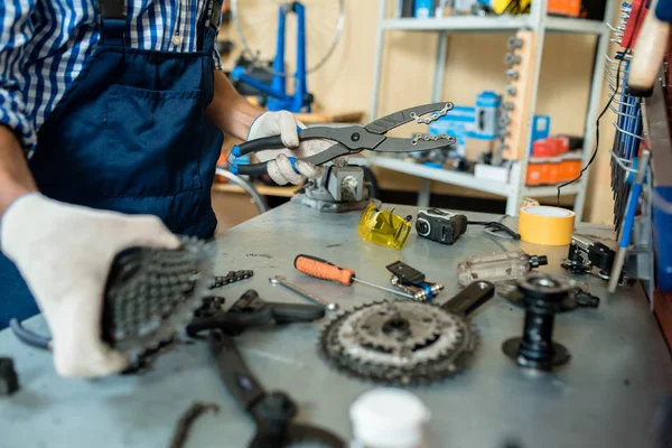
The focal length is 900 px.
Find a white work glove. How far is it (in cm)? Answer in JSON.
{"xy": [291, 149], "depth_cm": 110.1}
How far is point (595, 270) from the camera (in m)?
0.959
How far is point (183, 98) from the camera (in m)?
0.990
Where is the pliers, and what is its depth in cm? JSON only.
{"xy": [353, 139], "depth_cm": 105.4}
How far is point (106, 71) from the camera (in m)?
0.926
